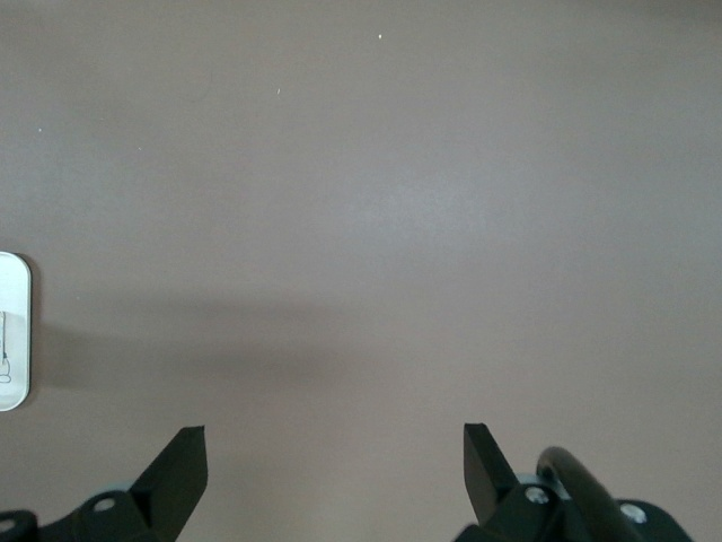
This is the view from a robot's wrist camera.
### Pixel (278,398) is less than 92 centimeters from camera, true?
yes

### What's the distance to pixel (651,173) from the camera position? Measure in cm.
Approximately 61.0 centimeters.

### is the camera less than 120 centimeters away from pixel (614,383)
yes

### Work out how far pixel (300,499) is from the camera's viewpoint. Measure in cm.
It's roughly 62.9 centimeters from the lens.

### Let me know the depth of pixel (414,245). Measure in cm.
I'd say 60.9 centimeters.

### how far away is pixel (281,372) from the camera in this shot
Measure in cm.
61.6 centimeters or so.

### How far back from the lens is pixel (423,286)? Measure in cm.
About 61.3 centimeters.

